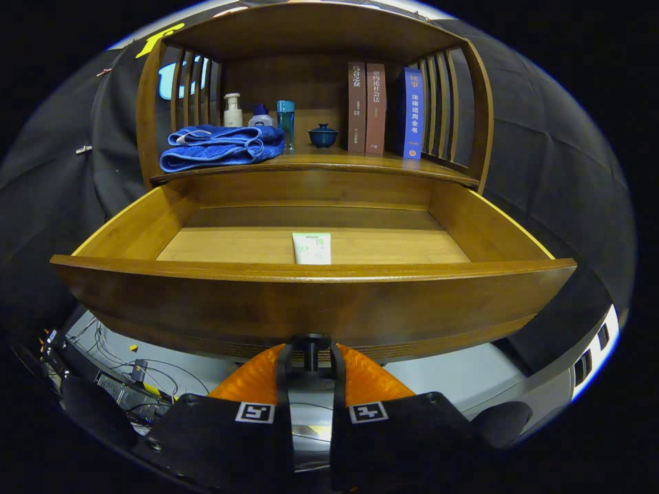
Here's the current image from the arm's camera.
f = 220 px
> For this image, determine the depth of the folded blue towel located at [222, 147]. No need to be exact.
Roughly 27 centimetres.
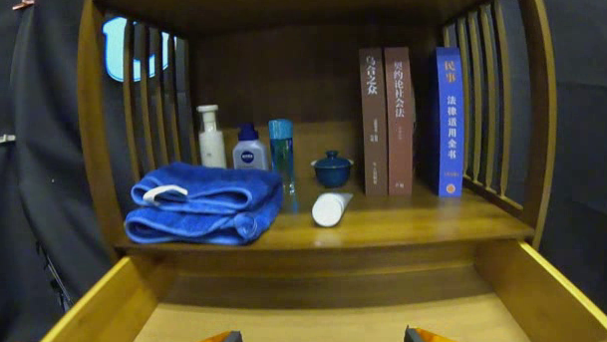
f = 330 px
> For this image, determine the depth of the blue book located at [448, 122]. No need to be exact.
Roughly 46 centimetres.
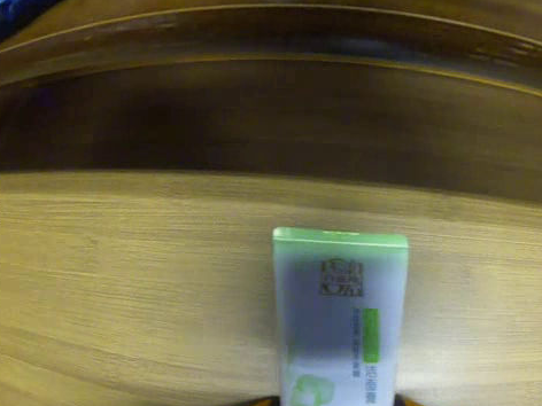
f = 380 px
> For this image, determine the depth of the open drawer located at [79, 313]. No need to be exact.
Roughly 16 centimetres.
